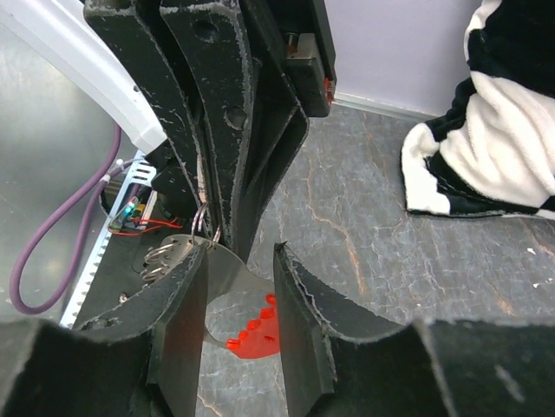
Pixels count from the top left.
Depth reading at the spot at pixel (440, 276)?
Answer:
17.8 in
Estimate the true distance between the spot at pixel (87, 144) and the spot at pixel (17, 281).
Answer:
9.0 in
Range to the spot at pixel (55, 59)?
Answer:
11.1 in
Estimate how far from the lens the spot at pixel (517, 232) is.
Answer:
20.0 in
